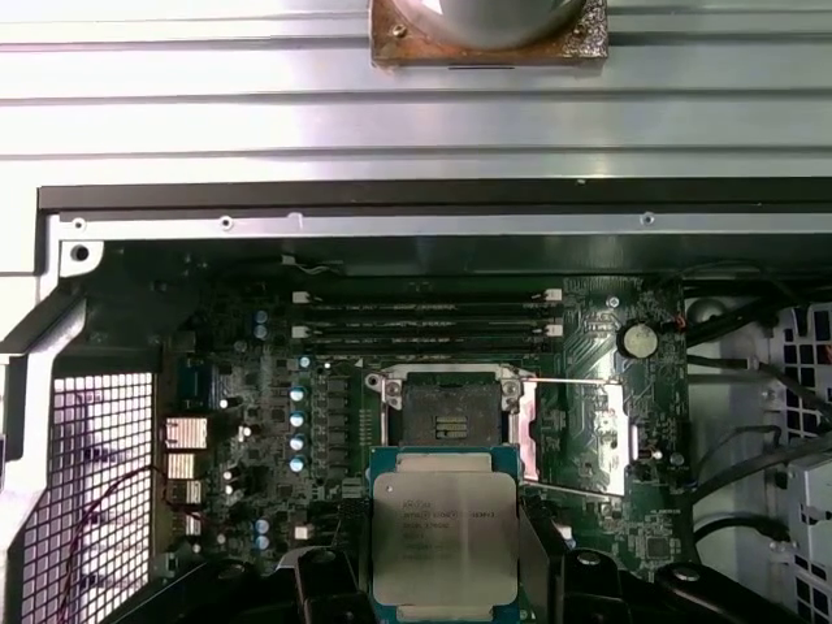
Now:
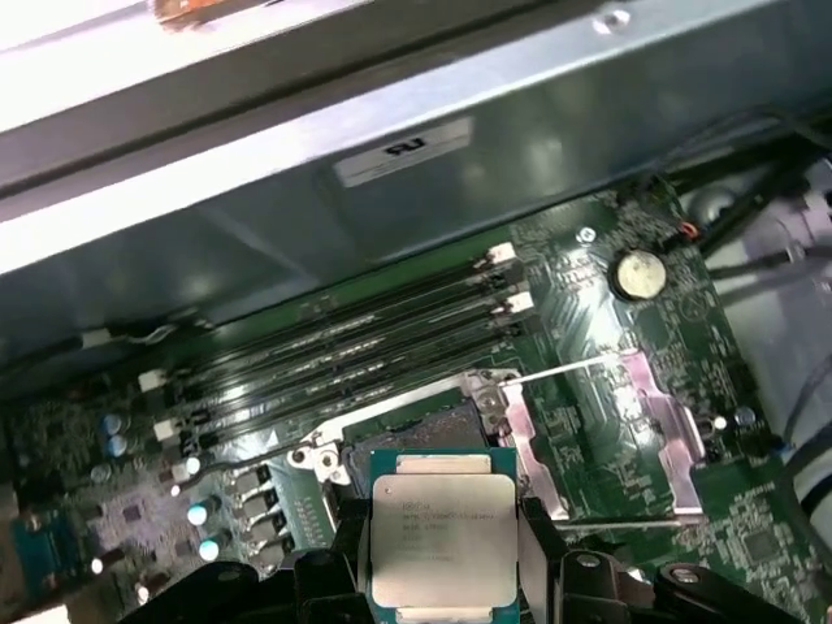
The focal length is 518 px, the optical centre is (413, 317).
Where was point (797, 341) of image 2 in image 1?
[733, 424]
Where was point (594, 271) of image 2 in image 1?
[610, 327]
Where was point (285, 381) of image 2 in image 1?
[381, 329]
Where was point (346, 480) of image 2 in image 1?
[399, 407]
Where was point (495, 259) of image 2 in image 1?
[547, 297]
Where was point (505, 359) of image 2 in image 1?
[530, 365]
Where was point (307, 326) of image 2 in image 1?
[408, 298]
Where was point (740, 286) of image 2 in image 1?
[706, 373]
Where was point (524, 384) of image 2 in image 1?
[538, 383]
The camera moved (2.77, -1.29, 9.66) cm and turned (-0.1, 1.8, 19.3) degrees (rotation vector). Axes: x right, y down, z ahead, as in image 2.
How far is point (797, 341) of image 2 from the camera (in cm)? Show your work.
Same point in image 1: (733, 424)
Lens distortion: small
Without the rotation = (733, 424) rotated by (0.1, -1.8, -19.3) degrees = (728, 314)
Parallax in x = 728 − 797 = -69 px
Pixels from centre = 728 − 413 = 315 px
Depth = (focal length × move right − pixels from centre × move ahead) ÷ parallax = (518 × 2.77 − 315 × 9.66) ÷ (-69) = (1434.86 − 3042.9) ÷ (-69) = -1608.04 ÷ (-69) = 23.3 cm
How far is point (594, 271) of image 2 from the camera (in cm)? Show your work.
Same point in image 1: (610, 327)
Lens distortion: small
Without the rotation = (610, 327) rotated by (0.1, -1.8, -19.3) degrees = (584, 264)
Parallax in x = 584 − 594 = -10 px
Pixels from centre = 584 − 413 = 171 px
Depth = (focal length × move right − pixels from centre × move ahead) ÷ parallax = (518 × 2.77 − 171 × 9.66) ÷ (-10) = (1434.86 − 1651.86) ÷ (-10) = -217 ÷ (-10) = 21.7 cm
